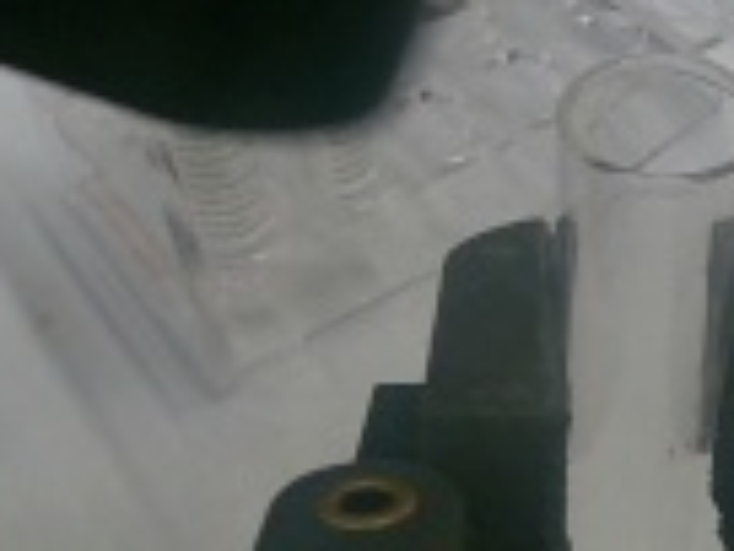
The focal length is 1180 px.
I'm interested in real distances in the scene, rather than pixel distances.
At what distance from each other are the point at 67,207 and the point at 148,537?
96 millimetres

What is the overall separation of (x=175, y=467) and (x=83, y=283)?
0.06m

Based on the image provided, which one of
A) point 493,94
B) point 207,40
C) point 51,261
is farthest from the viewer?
point 51,261

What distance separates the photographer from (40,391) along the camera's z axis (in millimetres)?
251

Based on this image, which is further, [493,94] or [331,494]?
[493,94]

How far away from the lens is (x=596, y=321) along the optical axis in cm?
8.2

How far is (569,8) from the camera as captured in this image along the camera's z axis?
10.53 inches

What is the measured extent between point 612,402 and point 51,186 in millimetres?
232

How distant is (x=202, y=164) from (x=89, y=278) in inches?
2.82

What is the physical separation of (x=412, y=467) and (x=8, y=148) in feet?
0.84

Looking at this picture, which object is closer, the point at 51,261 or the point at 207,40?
the point at 207,40

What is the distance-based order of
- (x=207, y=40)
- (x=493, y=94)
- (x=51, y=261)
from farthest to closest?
(x=51, y=261), (x=493, y=94), (x=207, y=40)

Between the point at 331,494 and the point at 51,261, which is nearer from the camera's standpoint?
the point at 331,494

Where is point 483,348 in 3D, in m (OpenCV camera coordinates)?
(0.008, 0.005, 0.080)

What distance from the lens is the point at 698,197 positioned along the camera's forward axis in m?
0.07

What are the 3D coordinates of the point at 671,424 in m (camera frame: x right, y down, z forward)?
(0.023, 0.011, 0.086)

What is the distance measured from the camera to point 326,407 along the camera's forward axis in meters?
0.24

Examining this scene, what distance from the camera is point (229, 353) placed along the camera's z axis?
240 millimetres

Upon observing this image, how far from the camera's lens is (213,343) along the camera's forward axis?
0.24m

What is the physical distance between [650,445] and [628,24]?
0.659ft

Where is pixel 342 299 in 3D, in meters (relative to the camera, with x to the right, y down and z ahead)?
(-0.004, 0.005, 0.255)

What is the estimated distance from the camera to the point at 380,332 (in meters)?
0.25

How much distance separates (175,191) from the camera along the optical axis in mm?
211
